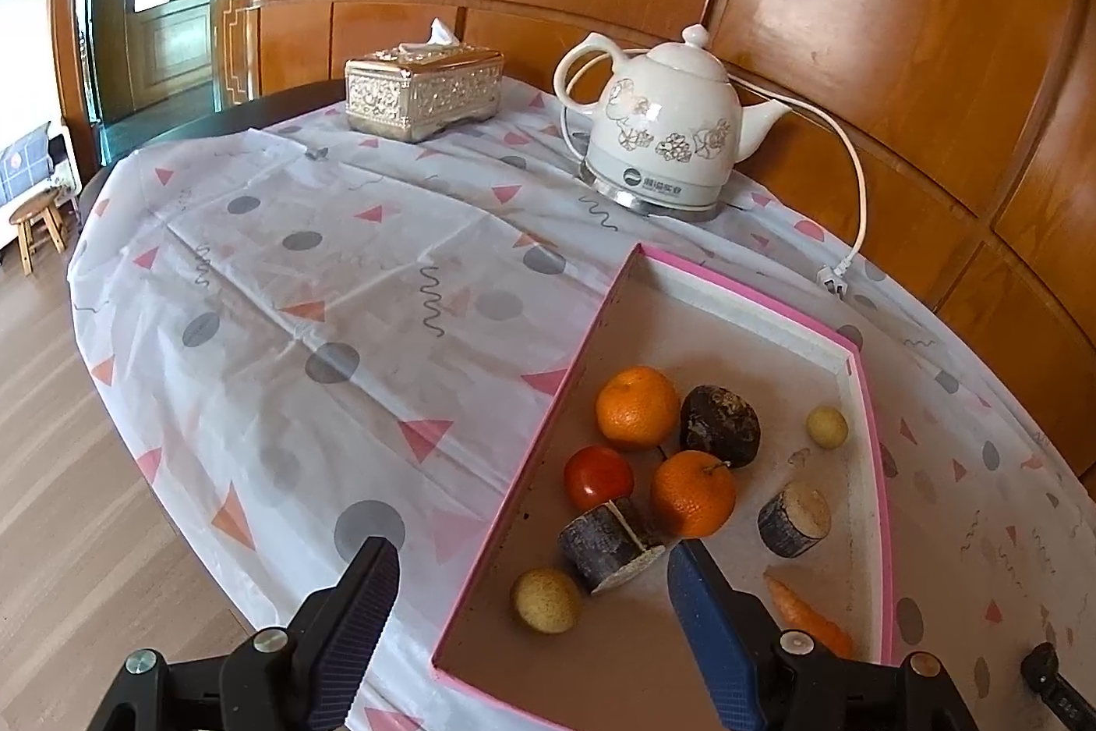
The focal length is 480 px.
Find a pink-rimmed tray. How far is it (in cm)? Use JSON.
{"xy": [579, 361], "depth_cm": 23.7}
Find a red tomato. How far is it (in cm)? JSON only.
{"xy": [599, 478], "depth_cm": 19.6}
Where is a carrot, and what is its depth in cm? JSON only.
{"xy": [809, 616], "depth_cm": 17.7}
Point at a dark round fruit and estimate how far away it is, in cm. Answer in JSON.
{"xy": [719, 425], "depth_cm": 22.4}
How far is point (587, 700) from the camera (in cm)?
15.7
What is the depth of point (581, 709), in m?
0.15
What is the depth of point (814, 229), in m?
0.44
